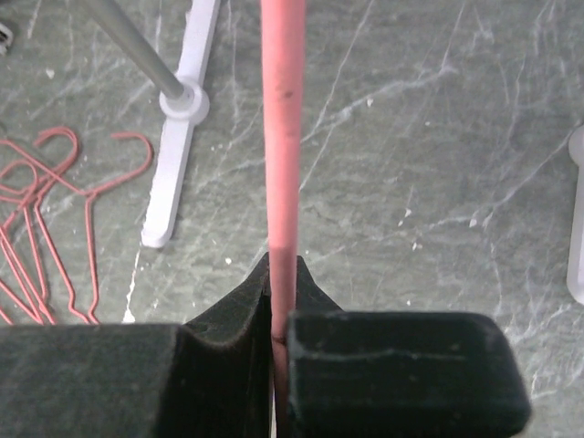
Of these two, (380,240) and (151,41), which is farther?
(151,41)

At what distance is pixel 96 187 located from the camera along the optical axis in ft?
1.536

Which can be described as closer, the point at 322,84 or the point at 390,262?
the point at 390,262

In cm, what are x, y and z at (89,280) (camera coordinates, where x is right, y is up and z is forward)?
(-26.7, -8.2, 45.5)

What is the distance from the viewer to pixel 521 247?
0.422m

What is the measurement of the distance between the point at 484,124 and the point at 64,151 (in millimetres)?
547

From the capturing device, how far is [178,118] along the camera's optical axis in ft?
1.451

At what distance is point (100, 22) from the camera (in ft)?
0.941

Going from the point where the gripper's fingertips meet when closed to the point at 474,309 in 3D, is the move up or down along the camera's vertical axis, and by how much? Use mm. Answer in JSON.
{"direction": "down", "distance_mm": 93}

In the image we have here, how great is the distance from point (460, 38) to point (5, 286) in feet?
2.191

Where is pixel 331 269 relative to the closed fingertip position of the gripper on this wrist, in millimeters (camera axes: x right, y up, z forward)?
(43, -47, 285)

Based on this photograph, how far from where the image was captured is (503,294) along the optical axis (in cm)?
41.8

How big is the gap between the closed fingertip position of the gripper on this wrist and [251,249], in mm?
301

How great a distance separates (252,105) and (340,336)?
0.463 m

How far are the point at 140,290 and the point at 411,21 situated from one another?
49.0cm

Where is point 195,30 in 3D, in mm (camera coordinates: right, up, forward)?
(-133, 240, 461)

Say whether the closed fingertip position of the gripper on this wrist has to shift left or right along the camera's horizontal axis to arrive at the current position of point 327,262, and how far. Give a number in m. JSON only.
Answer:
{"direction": "right", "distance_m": 0.037}

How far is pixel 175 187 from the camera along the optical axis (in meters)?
0.440

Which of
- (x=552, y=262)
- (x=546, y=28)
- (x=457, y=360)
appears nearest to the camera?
(x=457, y=360)

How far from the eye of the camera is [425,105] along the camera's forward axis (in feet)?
1.471

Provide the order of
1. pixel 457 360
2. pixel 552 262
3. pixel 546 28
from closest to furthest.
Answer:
1. pixel 457 360
2. pixel 552 262
3. pixel 546 28

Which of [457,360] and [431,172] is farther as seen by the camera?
[431,172]

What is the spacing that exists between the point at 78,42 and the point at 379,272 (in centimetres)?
51.1

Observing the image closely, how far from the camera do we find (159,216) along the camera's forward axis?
0.436m

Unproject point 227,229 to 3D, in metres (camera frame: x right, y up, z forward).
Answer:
(-0.089, -0.016, 0.449)

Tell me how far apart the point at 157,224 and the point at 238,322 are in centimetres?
39.1

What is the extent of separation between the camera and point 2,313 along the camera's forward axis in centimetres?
45.3
